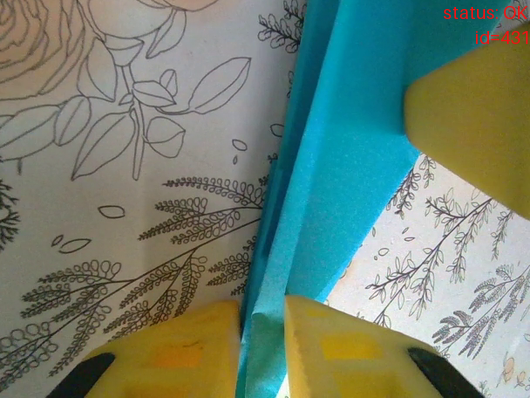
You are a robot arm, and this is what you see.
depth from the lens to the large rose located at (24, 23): 2.5 inches
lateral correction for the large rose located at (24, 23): left
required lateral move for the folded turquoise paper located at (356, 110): right
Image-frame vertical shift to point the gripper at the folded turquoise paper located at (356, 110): up
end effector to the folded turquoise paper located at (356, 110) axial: 0.8 inches
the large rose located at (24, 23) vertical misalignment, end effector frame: 2.8 inches up
